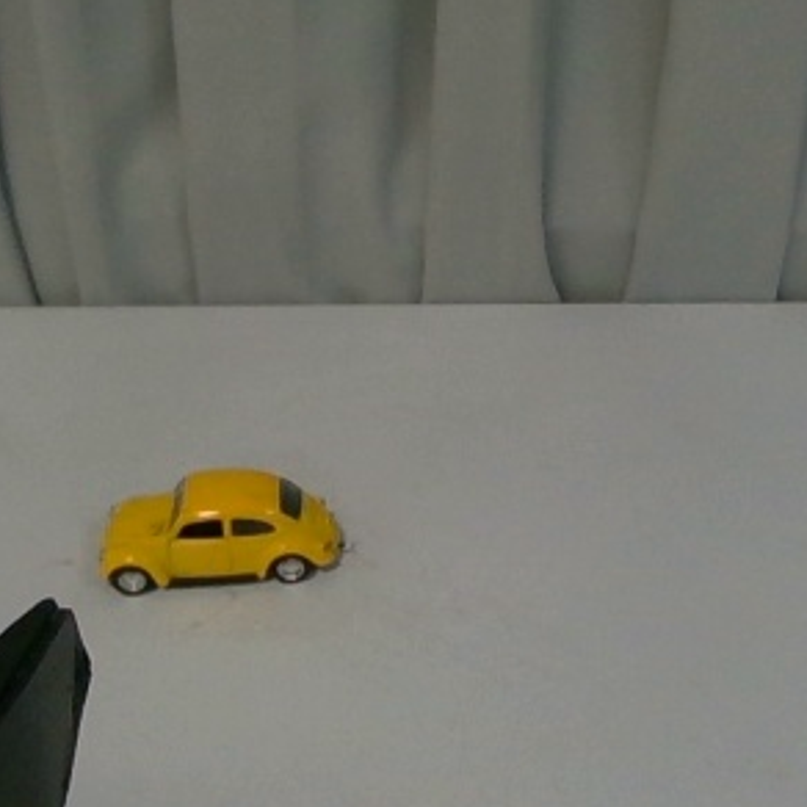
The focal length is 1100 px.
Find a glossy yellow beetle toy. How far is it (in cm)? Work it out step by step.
Location: (230, 526)
Edges: (106, 538), (332, 519)
Apparent span = √((332 − 106)² + (538 − 519)²) = 227 px
Actual span ≈ 9.7 cm
Depth = focal length × actual span ÷ apparent span = 1100 × 9.7 ÷ 227 = 47.0 cm
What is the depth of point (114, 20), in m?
0.588
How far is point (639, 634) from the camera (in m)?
0.463
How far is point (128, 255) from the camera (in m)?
0.673
